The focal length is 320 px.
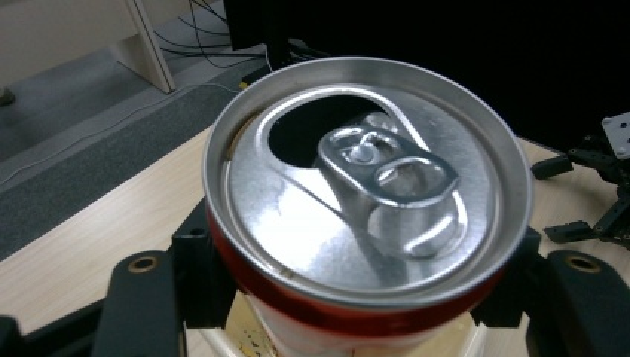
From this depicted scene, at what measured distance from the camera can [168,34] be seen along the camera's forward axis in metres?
2.084

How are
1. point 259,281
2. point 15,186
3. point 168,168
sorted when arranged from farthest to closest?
1. point 15,186
2. point 168,168
3. point 259,281

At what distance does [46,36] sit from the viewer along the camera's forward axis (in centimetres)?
120.9

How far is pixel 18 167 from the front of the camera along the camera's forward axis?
136.2 cm

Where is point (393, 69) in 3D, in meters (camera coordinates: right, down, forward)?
(0.025, -0.035, 0.104)

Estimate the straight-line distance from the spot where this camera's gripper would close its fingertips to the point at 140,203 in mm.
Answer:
379

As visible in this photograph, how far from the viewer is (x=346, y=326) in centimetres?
6.2

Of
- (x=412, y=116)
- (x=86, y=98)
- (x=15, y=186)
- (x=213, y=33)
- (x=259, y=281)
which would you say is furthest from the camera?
(x=213, y=33)

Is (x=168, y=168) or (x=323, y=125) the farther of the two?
(x=168, y=168)

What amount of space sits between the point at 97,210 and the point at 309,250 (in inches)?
17.11

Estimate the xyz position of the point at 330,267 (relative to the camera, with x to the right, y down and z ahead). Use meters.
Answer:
(0.003, 0.018, 0.068)

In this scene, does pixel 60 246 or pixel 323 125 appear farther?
pixel 60 246

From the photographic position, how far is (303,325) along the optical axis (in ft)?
0.214

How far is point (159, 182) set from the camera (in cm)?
43.4

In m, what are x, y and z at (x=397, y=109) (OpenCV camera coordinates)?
(0.024, -0.021, 0.096)

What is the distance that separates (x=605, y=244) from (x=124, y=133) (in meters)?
1.679

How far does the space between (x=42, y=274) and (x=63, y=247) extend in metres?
0.033

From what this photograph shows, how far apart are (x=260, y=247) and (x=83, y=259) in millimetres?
393

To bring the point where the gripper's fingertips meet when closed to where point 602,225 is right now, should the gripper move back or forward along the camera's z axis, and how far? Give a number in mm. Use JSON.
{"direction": "forward", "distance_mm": 198}

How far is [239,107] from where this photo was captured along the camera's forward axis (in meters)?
0.094

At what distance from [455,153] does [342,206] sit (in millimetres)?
36

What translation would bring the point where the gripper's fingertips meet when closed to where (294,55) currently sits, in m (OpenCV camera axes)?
(-0.114, -0.645, 1.555)

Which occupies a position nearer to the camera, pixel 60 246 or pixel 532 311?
pixel 532 311

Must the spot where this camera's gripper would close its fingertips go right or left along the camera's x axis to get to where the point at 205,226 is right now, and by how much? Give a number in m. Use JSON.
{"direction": "left", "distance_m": 0.036}

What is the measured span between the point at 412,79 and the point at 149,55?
1.751 metres

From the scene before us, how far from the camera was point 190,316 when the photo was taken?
77mm

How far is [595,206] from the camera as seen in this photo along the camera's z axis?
388 mm
